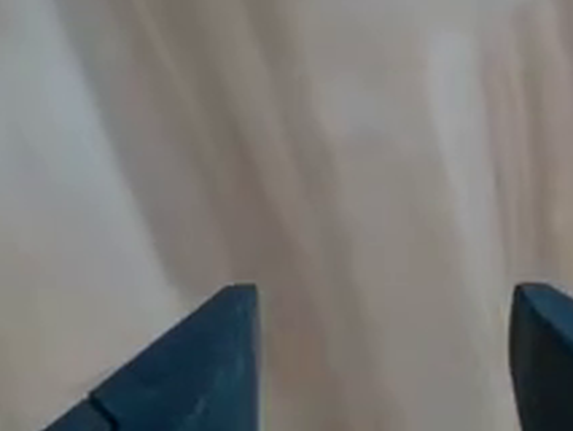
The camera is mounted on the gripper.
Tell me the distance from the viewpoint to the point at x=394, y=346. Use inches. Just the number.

11.1

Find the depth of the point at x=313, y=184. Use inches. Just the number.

9.7

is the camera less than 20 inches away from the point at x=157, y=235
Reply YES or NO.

YES

